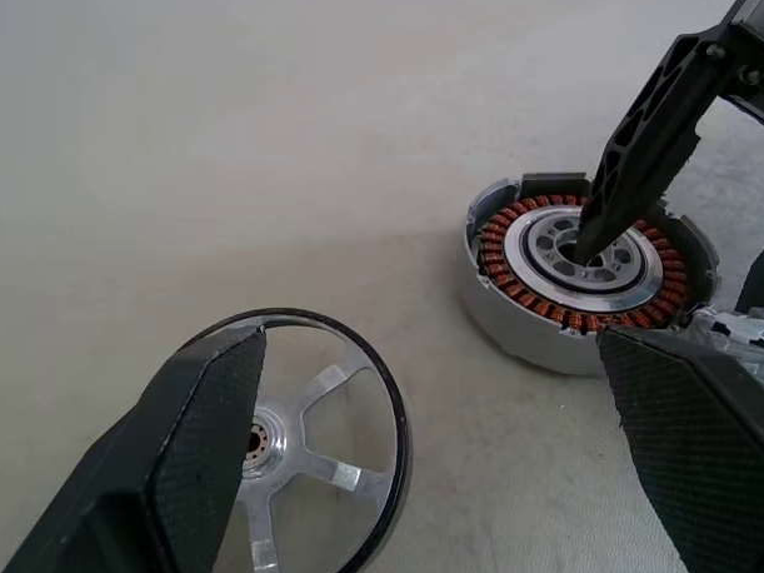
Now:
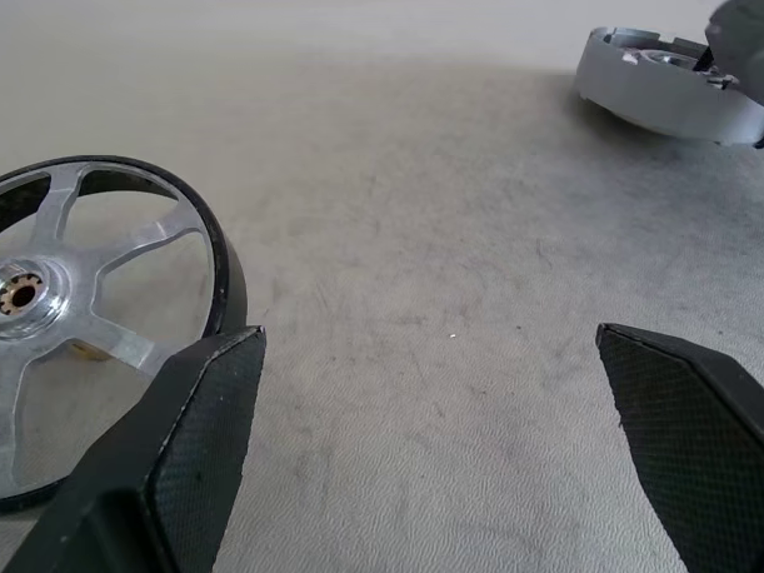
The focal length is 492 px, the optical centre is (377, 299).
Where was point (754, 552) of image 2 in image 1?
on the gripper
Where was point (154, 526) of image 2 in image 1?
on the gripper
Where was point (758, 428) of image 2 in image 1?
on the gripper
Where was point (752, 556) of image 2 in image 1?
on the gripper
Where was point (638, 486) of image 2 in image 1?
hidden
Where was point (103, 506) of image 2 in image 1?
on the gripper
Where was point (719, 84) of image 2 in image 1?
moved
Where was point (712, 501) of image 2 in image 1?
on the gripper
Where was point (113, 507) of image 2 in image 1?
on the gripper
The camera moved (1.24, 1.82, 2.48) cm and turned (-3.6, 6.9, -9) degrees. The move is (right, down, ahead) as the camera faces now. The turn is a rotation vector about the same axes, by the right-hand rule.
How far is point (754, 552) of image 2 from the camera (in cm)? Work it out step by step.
In image 1: it moves with the camera, so can't triangulate
Depth ≈ 5.5 cm
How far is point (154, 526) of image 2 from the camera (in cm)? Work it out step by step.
In image 1: it moves with the camera, so can't triangulate
Depth ≈ 5.2 cm
